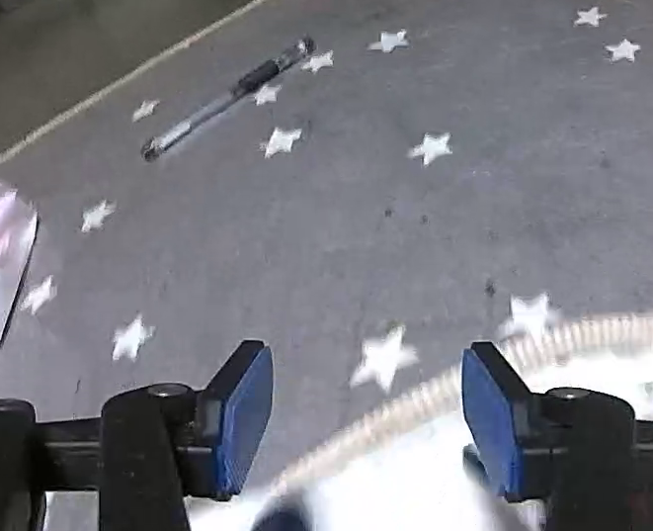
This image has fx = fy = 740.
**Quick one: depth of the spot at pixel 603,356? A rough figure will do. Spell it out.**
Twenty-six centimetres

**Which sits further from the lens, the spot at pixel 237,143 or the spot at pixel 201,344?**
The spot at pixel 237,143

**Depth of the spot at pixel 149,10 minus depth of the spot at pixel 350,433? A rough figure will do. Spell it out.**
Two hundred seventy-two centimetres

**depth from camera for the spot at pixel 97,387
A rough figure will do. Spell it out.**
Thirty-three centimetres

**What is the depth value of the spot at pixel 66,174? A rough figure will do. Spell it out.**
Fifty centimetres

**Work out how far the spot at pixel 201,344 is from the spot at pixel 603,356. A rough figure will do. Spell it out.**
Seventeen centimetres

